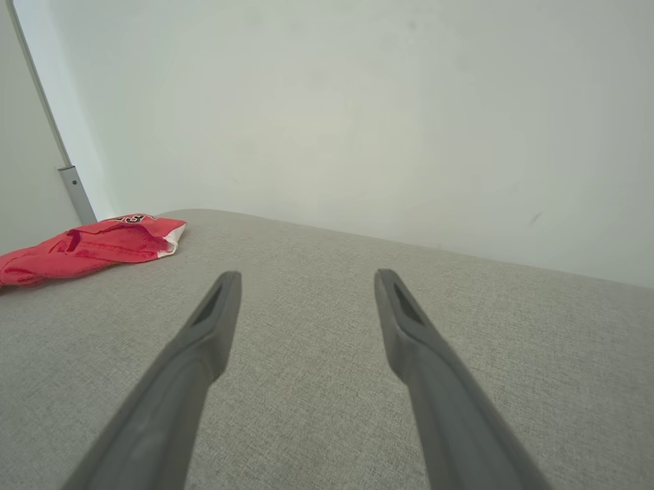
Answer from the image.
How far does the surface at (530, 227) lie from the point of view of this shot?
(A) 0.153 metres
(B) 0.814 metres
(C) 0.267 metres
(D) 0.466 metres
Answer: (D)
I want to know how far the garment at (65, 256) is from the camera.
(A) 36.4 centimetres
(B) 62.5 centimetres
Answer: (A)
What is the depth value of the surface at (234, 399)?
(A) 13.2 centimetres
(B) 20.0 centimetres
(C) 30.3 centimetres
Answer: (B)
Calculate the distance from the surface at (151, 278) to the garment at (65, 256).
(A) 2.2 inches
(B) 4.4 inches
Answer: (B)
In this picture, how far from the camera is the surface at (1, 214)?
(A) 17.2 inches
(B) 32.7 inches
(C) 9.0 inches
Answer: (B)
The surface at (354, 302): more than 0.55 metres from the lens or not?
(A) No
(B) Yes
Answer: (A)
